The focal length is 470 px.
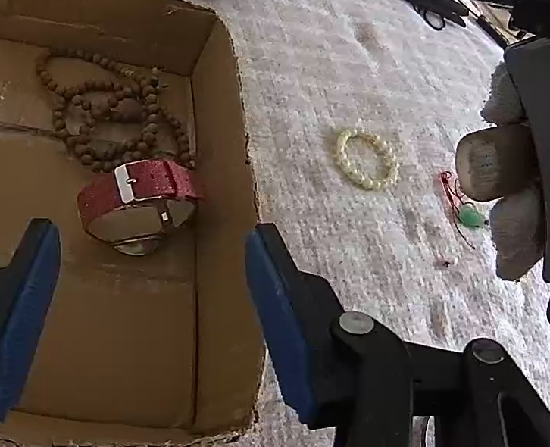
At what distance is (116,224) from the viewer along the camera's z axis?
21.4cm

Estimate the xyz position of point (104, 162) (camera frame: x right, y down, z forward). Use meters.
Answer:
(-0.097, -0.034, 0.255)

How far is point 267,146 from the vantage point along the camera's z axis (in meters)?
0.33

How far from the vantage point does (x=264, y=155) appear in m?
0.32

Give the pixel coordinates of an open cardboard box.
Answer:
(239, 120)

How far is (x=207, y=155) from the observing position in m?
0.27

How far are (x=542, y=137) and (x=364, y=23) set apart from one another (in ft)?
1.34

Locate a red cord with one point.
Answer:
(470, 216)

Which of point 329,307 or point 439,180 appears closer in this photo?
point 329,307

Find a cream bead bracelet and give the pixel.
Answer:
[368, 157]

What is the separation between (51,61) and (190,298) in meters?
0.18

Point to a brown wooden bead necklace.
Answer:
(107,108)

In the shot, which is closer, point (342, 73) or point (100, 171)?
point (100, 171)

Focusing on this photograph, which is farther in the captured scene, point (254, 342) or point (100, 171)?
point (100, 171)

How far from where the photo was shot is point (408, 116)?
425 mm

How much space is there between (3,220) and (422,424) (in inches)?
10.84

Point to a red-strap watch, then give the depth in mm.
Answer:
(141, 199), 200 mm

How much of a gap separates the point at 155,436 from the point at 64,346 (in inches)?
2.67

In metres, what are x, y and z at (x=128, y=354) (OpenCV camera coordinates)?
(-0.067, 0.066, 0.214)

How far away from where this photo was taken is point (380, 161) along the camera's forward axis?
373mm

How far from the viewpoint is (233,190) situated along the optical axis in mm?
238

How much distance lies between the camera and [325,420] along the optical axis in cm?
7.8
